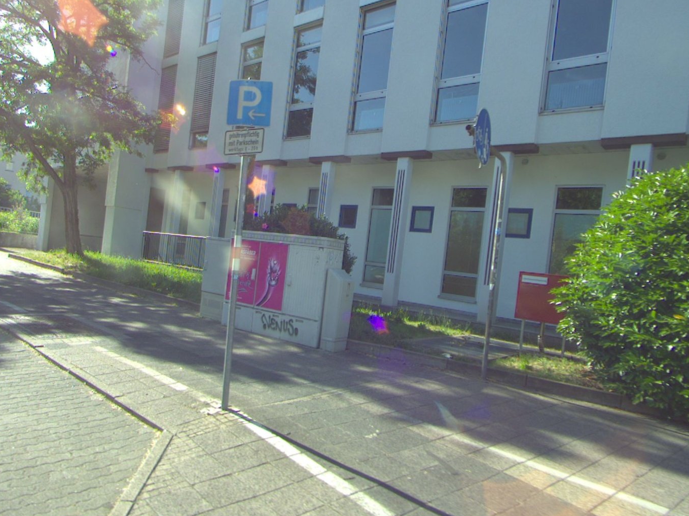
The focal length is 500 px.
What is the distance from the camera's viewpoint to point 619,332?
20.5 feet

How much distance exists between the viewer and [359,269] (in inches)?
563

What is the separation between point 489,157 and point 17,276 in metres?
12.0

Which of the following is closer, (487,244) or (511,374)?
(511,374)

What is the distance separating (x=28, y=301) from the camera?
8.63 m

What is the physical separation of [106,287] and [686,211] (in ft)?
37.4

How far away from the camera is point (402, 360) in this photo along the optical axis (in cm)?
733

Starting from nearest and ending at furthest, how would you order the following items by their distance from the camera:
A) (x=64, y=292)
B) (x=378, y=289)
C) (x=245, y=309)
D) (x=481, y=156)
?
(x=481, y=156), (x=245, y=309), (x=64, y=292), (x=378, y=289)

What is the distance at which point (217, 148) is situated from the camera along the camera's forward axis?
16576mm

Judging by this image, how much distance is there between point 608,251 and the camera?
6731 millimetres

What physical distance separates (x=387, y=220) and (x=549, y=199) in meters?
4.12

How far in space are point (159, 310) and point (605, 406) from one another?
7352 mm

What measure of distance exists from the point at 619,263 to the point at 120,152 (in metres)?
17.4

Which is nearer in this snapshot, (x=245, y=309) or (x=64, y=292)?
(x=245, y=309)

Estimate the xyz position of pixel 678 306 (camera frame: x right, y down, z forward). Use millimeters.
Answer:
(3491, 488, 5634)

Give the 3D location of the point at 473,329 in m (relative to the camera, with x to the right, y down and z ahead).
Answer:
(2.54, 1.39, 10.28)

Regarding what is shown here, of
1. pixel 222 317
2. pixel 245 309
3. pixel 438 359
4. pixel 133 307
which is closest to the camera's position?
pixel 438 359

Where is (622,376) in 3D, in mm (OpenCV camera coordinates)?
(3295, 1372, 6309)

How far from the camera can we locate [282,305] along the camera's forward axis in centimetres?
784

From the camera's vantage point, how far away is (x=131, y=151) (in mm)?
18784

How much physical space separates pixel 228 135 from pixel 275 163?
1052 cm

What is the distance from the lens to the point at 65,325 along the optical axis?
22.4 ft

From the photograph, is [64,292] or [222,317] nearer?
[222,317]
